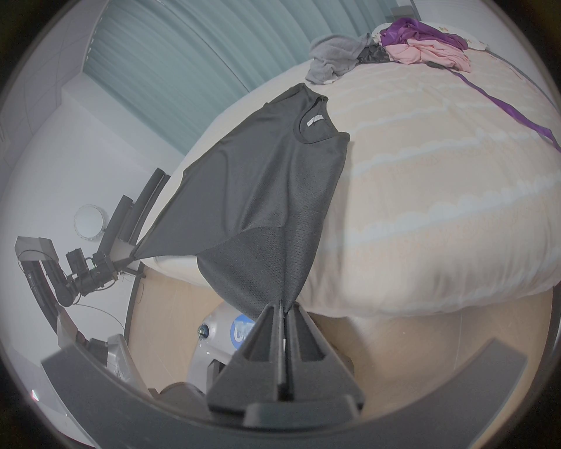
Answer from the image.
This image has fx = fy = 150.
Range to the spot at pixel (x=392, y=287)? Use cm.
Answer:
9.3 cm
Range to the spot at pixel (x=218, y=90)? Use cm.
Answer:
125.3 cm
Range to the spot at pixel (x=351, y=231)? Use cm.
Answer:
12.2 cm
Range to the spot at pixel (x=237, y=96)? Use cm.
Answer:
131.4 cm
